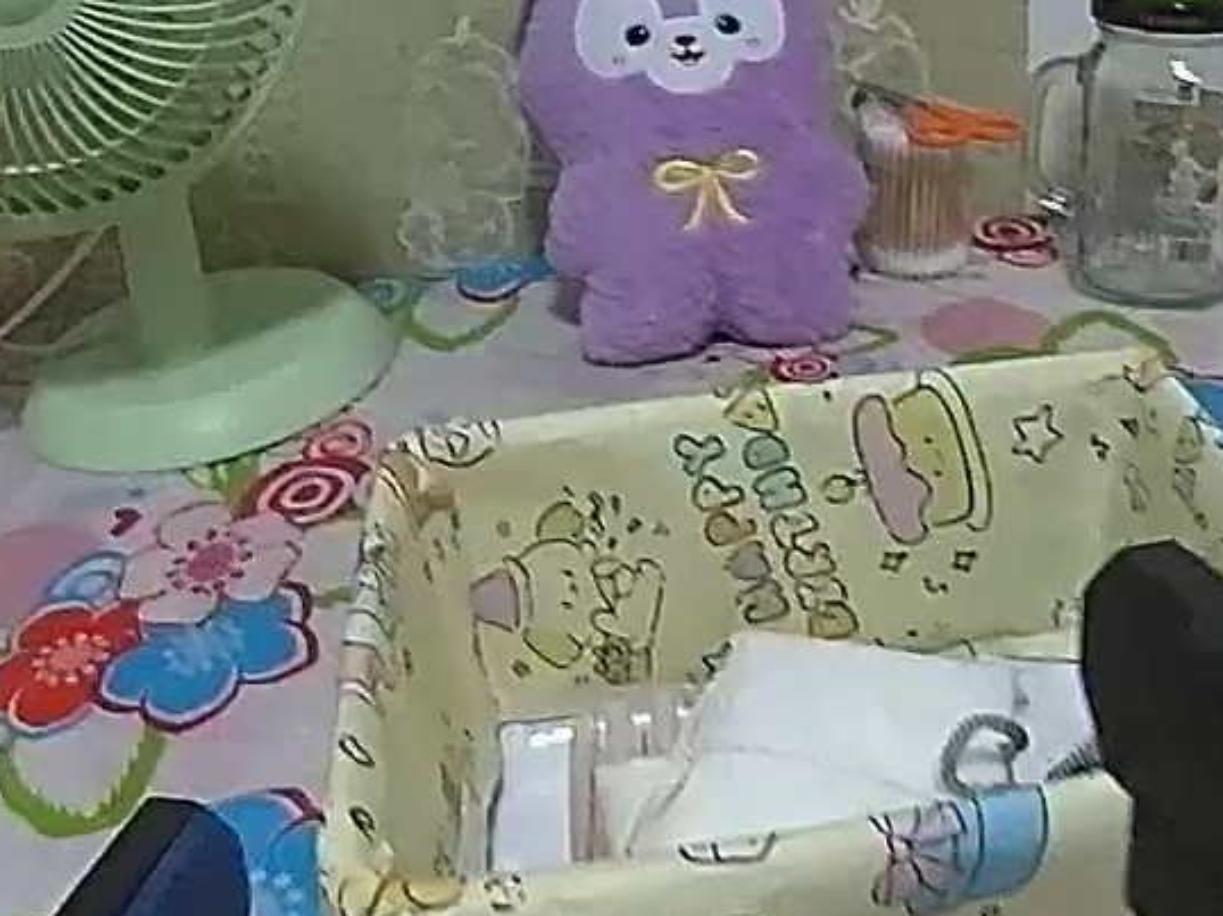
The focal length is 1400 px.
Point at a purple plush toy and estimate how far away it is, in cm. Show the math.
Position in the image: (705, 203)
Opposite edges: (550, 149), (825, 100)
Size in pixels = √((825 − 550)² + (149 − 100)²) = 279 px
Actual size ≈ 12.0 cm
Depth = focal length × actual size ÷ size in pixels = 1400 × 12.0 ÷ 279 = 60.2 cm
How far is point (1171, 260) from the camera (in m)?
0.602
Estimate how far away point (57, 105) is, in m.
0.419
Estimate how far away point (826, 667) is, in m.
0.306
